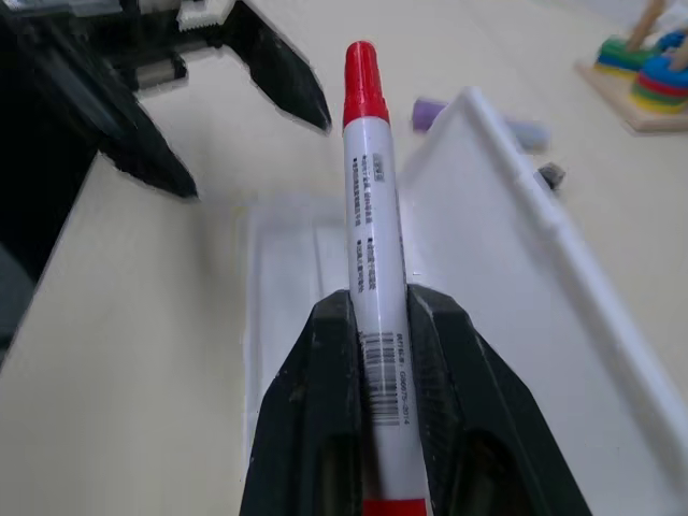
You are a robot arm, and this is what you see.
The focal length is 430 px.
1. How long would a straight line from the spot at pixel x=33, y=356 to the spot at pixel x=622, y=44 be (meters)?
0.616
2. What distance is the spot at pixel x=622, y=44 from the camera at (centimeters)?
47.2
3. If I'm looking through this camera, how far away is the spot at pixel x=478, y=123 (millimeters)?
217
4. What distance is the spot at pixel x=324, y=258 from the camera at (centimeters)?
27.8
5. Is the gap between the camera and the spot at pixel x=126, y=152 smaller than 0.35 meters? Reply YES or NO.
YES.
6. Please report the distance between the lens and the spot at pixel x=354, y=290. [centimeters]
9.3
